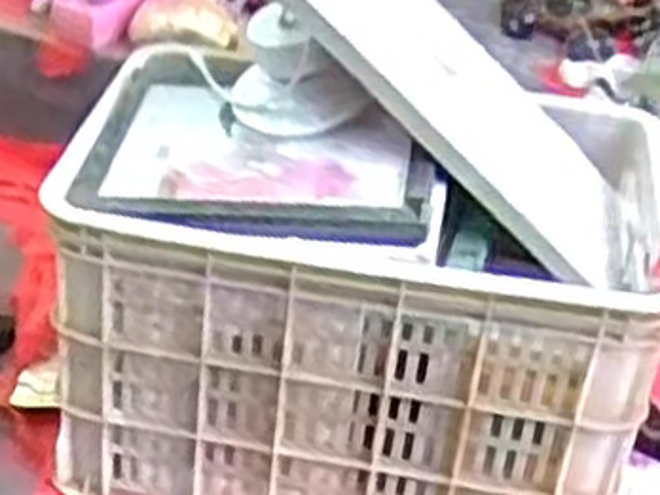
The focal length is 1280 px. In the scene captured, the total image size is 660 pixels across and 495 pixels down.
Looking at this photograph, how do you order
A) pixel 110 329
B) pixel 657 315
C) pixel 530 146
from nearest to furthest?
pixel 657 315 < pixel 110 329 < pixel 530 146

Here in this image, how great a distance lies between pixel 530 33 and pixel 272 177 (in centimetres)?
76.1

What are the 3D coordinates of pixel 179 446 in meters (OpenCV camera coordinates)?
(-0.131, 0.173, 1.107)

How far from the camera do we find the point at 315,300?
0.998 m

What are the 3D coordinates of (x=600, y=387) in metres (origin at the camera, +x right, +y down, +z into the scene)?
(0.205, 0.108, 0.999)

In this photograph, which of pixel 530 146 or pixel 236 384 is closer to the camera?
pixel 236 384

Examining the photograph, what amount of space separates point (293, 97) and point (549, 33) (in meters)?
0.694

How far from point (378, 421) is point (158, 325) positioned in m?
0.199

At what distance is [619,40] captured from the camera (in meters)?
1.695

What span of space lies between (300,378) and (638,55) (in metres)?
0.806

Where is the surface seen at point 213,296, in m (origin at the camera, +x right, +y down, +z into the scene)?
(-0.092, 0.039, 1.015)

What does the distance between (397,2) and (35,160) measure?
27.70 inches

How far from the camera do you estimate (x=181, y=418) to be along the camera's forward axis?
109.0 centimetres

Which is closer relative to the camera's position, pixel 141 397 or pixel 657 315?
pixel 657 315

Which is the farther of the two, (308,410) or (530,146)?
(530,146)

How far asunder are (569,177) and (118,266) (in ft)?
1.512

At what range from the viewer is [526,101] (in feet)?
4.089

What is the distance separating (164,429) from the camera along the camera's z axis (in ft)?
3.605

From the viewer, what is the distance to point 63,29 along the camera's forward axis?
1612 millimetres

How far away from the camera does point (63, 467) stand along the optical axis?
3.761 ft

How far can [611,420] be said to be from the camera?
3.343ft

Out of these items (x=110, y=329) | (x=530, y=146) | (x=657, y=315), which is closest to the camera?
(x=657, y=315)

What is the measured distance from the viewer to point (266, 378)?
1.051 meters
